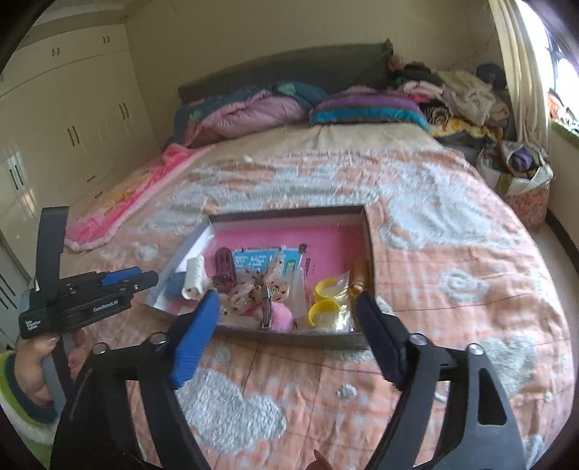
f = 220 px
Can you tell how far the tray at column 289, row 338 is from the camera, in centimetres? about 20.4 centimetres
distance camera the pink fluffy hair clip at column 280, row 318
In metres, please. about 0.211 metres
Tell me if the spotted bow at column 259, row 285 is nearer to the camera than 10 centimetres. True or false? false
